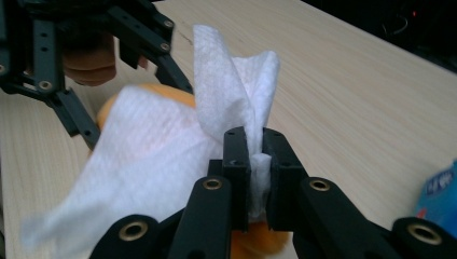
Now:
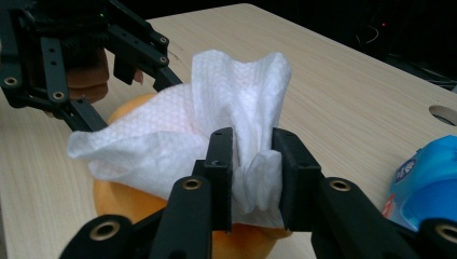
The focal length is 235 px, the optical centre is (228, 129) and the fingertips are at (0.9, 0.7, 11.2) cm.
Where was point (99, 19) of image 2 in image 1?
[98, 1]
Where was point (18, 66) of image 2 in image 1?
[6, 52]
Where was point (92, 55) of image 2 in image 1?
[97, 36]
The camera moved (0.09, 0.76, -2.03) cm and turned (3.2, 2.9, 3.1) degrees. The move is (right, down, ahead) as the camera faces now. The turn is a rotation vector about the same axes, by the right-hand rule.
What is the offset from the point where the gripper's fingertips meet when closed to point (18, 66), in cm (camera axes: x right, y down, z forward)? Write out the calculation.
Same point in image 1: (6, 52)
Lens distortion: small
Corrected for the turn = (6, 52) rotated by (-3.2, -2.9, -3.1) degrees = (-18, 76)
Parallax in x = -18 - 18 = -36 px
Pixels from centre = -18 - 228 = -246 px
Depth = (focal length * move right - pixels from centre * move ahead) / parallax = (235 * 0.09 - (-246) * (-2.03)) / (-36) = (21.15 - 499.38) / (-36) = -478.23 / (-36) = 13.3 cm
Right of the camera = (x - centre x) * depth / focal length = (18 - 228) * 13.3 / 235 = -11.9 cm
Down from the camera = (y - centre y) * depth / focal length = (66 - 129) * 13.3 / 235 = -3.6 cm
Offset = (right, down, depth) - fingertips = (-11.9, -3.6, 13.3) - (0.9, 0.7, 11.2) = (-12.8, -4.3, 2.1) cm
If I closed now, would that point be between the fingertips? no
